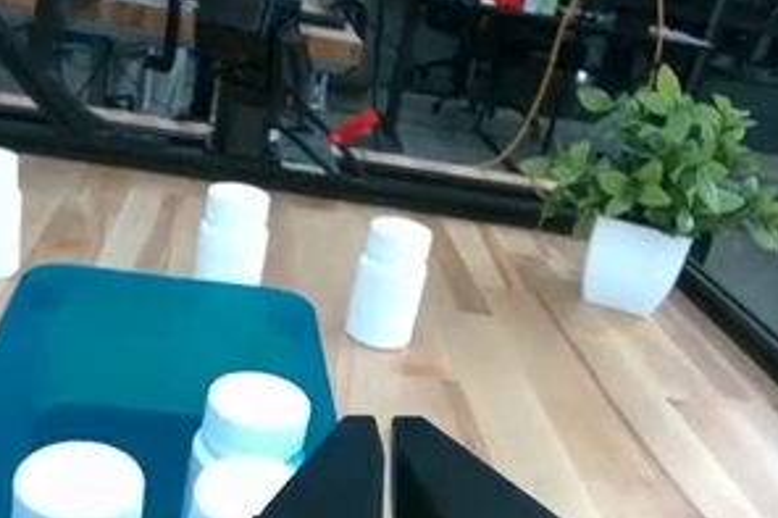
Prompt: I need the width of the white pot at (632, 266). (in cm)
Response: 6.2 centimeters

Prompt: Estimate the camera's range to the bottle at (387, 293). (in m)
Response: 0.486 meters

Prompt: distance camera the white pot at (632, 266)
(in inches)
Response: 23.3 inches

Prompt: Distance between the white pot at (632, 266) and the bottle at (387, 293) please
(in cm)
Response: 20.7 centimeters

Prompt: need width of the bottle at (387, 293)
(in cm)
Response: 3.9 centimeters

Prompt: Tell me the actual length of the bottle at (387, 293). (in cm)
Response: 7.6 centimeters

